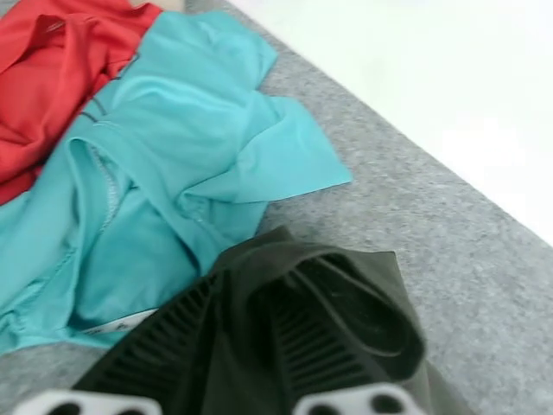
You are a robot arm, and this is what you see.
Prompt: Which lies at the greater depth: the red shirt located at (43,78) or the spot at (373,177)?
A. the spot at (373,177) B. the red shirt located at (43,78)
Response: A

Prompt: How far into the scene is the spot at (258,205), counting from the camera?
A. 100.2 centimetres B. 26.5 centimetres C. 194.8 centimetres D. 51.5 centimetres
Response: B

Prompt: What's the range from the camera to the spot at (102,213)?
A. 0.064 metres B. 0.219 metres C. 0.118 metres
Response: B

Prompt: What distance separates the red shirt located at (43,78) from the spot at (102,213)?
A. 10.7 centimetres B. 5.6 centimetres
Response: A

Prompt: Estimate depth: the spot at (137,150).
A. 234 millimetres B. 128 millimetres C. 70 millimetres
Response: A

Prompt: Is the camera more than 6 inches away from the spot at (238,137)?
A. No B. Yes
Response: B

